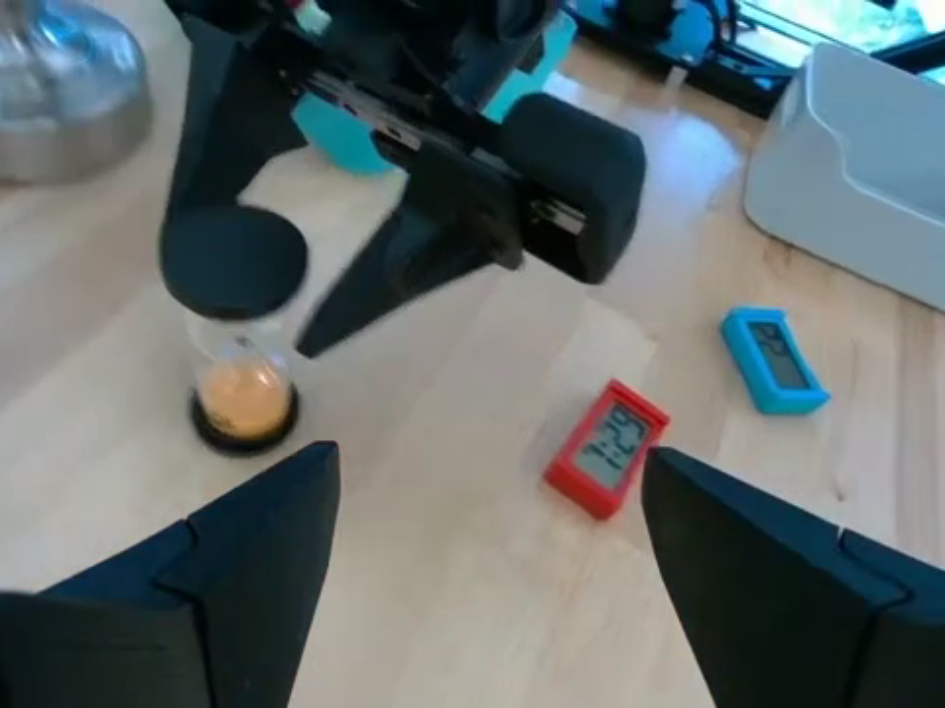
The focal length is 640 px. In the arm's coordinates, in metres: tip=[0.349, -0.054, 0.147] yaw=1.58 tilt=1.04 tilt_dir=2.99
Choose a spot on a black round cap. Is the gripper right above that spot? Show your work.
Black round cap: at (233, 246)
Going straight down, the gripper lands at: (350, 675)
Error right in the picture: about -0.061 m
Error up in the picture: about 0.102 m
Picture right, in the arm's axes = (cos(yaw), sin(yaw)) = (cos(1.58), sin(1.58)) = (-0.009, 1.000)
Picture up, in the arm's axes = (-sin(yaw), cos(yaw)) = (-1.000, -0.009)
Move = error right * picture right + error up * picture up = -0.061 * (-0.009, 1.000) + 0.102 * (-1.000, -0.009) = (-0.101, -0.062) m
New position = tip + move = (0.349, -0.054) + (-0.101, -0.062) = (0.248, -0.116) m
Length of the move = sqrt((-0.101)^2 + (-0.062)^2) = 0.119 m
Lined up (within 0.02 m)? 0.119 >= 0.02, so no
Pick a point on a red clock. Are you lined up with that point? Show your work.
Red clock: at (595, 465)
Going straight down, the gripper lands at: (350, 675)
Error right in the picture: about 0.101 m
Error up in the picture: about 0.089 m
Picture right, in the arm's axes = (cos(yaw), sin(yaw)) = (cos(1.58), sin(1.58)) = (-0.009, 1.000)
Picture up, in the arm's axes = (-sin(yaw), cos(yaw)) = (-1.000, -0.009)
Move = error right * picture right + error up * picture up = 0.101 * (-0.009, 1.000) + 0.089 * (-1.000, -0.009) = (-0.090, 0.100) m
New position = tip + move = (0.349, -0.054) + (-0.090, 0.100) = (0.259, 0.046) m
Length of the move = sqrt((-0.090)^2 + 0.100^2) = 0.135 m
Lined up (within 0.02 m)? 0.135 >= 0.02, so no
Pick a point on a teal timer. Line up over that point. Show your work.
Teal timer: at (784, 386)
Going straight down, the gripper lands at: (350, 675)
Error right in the picture: about 0.218 m
Error up in the picture: about 0.147 m
Picture right, in the arm's axes = (cos(yaw), sin(yaw)) = (cos(1.58), sin(1.58)) = (-0.009, 1.000)
Picture up, in the arm's axes = (-sin(yaw), cos(yaw)) = (-1.000, -0.009)
Move = error right * picture right + error up * picture up = 0.218 * (-0.009, 1.000) + 0.147 * (-1.000, -0.009) = (-0.149, 0.217) m
New position = tip + move = (0.349, -0.054) + (-0.149, 0.217) = (0.200, 0.163) m
Length of the move = sqrt((-0.149)^2 + 0.217^2) = 0.263 m
Lined up already (within 0.02 m)? 0.263 >= 0.02, so no
